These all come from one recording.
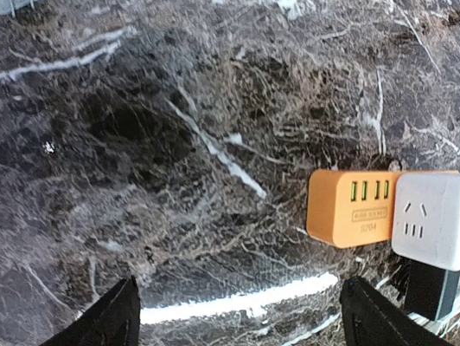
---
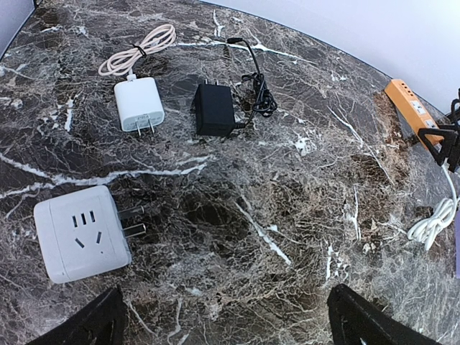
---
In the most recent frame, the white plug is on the left.
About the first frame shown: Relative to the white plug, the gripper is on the left.
